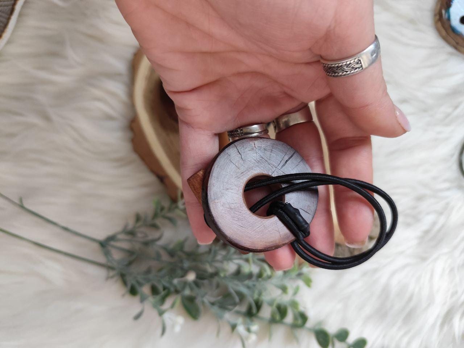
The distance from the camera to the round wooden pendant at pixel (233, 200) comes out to 22.7 cm.
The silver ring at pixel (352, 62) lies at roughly 21.9 cm from the camera.
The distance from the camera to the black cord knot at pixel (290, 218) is 22.7 cm.
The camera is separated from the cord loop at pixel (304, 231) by 22.6 cm.
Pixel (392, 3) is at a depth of 30.8 cm.
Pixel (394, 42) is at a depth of 30.8 cm.
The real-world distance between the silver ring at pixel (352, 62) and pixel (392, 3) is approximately 10.6 cm.
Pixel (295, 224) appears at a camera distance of 22.6 cm.
